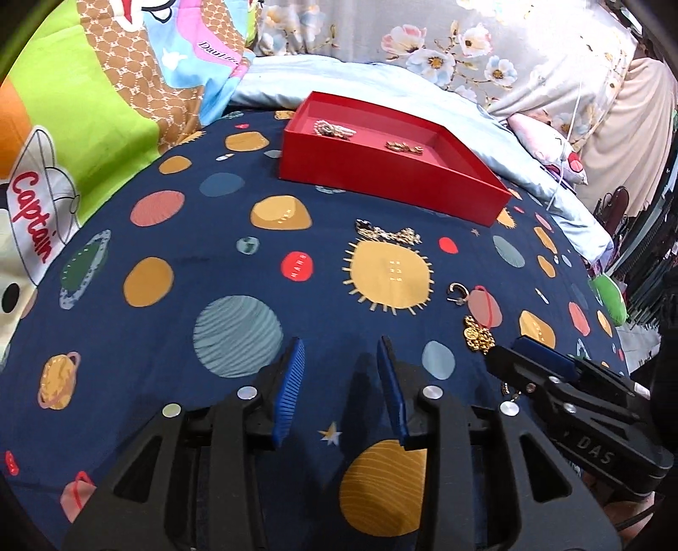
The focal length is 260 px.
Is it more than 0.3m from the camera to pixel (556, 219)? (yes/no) Yes.
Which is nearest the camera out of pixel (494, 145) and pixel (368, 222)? pixel (368, 222)
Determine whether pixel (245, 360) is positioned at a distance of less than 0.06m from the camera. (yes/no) No.
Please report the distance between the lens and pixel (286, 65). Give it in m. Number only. 0.615
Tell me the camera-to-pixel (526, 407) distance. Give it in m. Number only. 0.129
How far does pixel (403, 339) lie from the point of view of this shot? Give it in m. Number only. 0.148
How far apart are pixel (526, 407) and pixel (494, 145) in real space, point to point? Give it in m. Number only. 0.664
